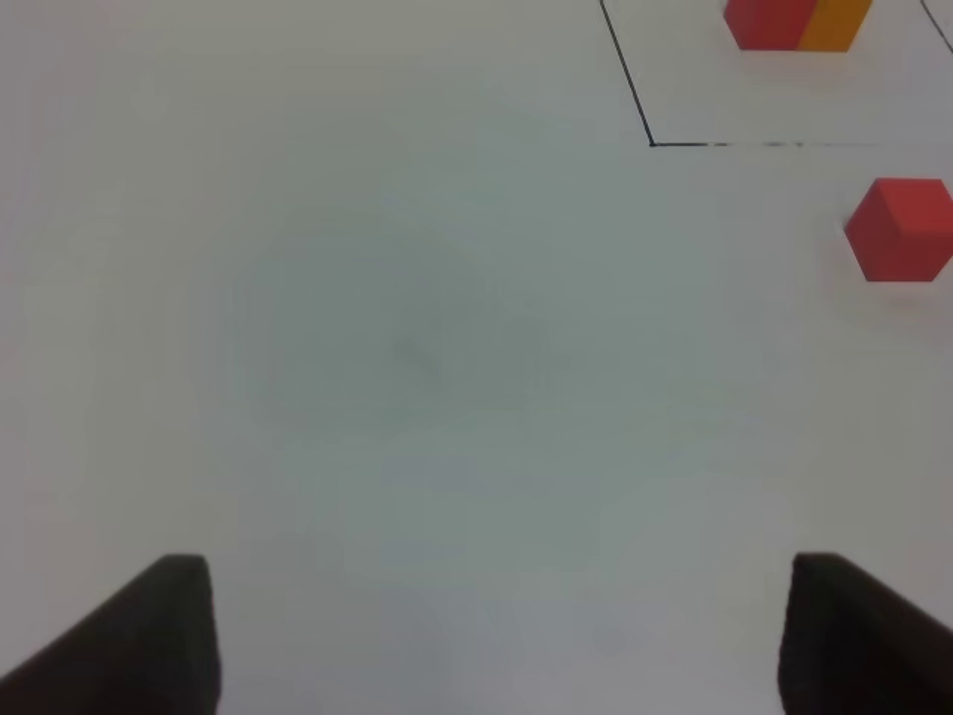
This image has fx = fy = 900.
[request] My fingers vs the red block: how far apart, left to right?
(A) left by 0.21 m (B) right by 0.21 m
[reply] B
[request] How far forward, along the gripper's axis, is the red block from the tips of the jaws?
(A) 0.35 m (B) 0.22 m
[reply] A
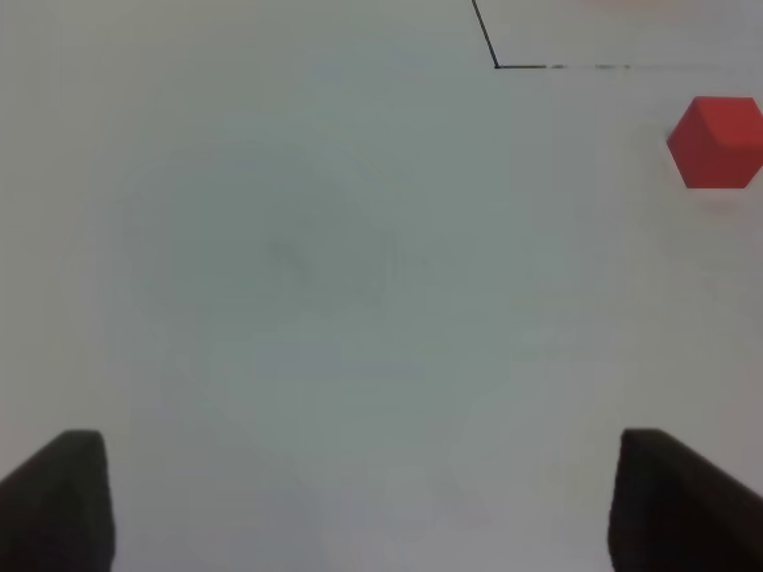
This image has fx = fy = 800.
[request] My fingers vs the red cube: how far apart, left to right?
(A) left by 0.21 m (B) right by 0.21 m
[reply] B
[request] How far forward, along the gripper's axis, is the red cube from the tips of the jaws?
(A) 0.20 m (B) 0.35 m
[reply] B
